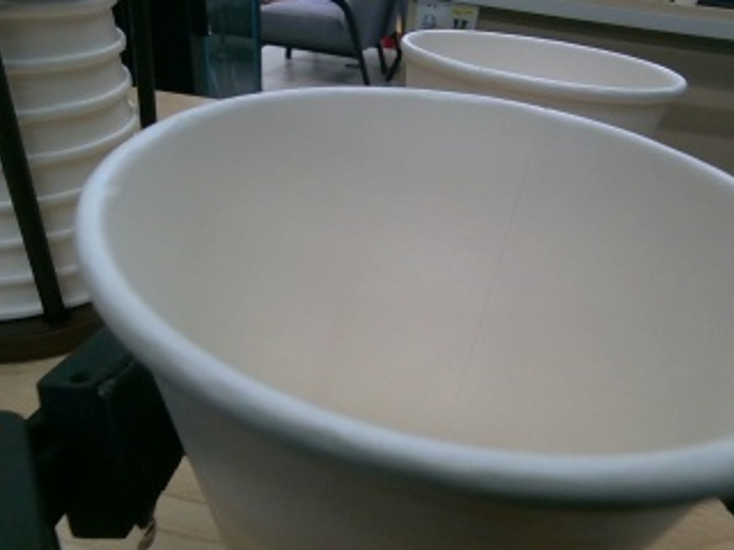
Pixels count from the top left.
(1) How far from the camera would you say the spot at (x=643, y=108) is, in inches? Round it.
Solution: 5
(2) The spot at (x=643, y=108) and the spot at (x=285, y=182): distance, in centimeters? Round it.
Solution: 10
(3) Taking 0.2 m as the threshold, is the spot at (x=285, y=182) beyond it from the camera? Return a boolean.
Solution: false
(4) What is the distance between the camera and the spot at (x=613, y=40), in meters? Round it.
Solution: 1.35
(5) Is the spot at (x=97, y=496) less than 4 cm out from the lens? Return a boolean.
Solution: false
